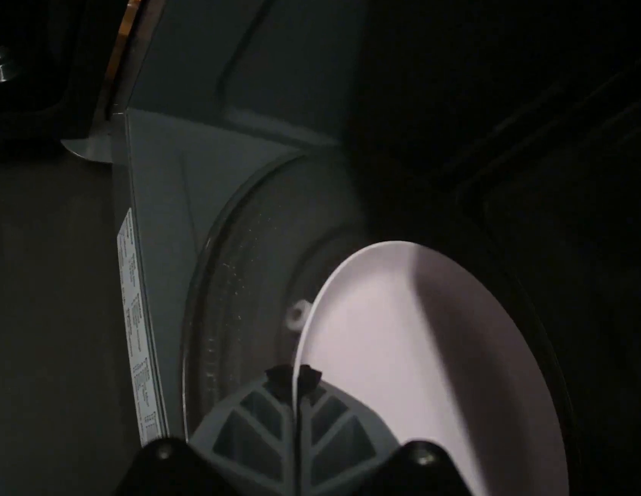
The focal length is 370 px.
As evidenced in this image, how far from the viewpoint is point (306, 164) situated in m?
0.228

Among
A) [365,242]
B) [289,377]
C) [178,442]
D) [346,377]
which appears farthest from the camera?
[365,242]

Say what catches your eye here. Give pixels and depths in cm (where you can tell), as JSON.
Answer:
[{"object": "glass turntable", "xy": [231, 302]}, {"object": "white plate", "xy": [415, 355], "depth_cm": 19.8}]

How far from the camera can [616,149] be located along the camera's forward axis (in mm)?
290

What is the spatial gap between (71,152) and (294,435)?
19.4cm

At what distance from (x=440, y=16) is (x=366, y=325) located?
169mm

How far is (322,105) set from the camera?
22.7 centimetres

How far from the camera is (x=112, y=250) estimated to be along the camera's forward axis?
7.15 inches

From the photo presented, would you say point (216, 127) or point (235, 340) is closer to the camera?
point (235, 340)

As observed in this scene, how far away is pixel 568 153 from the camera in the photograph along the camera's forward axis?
315mm

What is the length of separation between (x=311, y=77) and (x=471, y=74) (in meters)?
0.114

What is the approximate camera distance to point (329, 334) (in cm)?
17.0

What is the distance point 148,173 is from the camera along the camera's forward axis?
168mm

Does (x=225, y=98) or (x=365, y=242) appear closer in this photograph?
(x=225, y=98)

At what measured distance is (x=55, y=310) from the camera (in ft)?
0.497

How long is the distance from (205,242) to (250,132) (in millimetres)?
92

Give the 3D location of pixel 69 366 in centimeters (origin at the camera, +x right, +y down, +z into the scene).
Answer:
(-11.0, 5.1, 14.4)

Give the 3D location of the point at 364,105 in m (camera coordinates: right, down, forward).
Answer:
(0.029, -0.092, 0.241)
